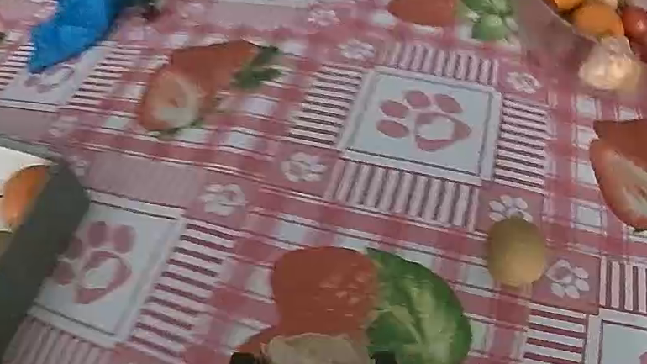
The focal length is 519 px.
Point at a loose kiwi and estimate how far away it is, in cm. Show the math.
Position in the image: (517, 252)
Endpoints: (517, 215), (517, 290)
Apparent size = 290 - 215 = 75 px
Actual size: about 2.9 cm
Distance = focal length * actual size / apparent size = 519 * 2.9 / 75 = 20.1 cm
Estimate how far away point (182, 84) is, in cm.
28.9
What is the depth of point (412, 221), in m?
0.221
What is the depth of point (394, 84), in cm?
27.1
